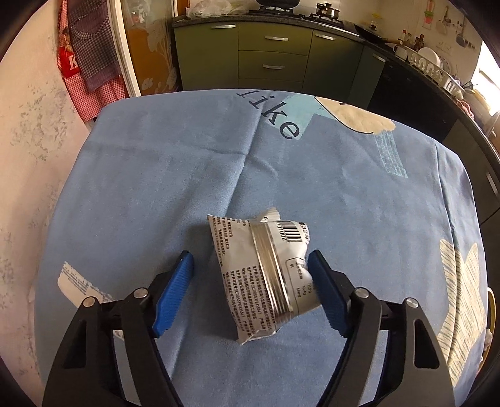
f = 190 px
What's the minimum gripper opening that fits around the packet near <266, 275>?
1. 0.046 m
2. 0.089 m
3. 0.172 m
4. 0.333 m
1.
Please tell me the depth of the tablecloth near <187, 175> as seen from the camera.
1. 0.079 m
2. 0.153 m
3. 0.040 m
2.
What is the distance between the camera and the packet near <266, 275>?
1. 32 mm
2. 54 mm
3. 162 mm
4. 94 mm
4.
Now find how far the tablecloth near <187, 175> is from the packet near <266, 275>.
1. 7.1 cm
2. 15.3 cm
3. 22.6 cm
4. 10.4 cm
4.
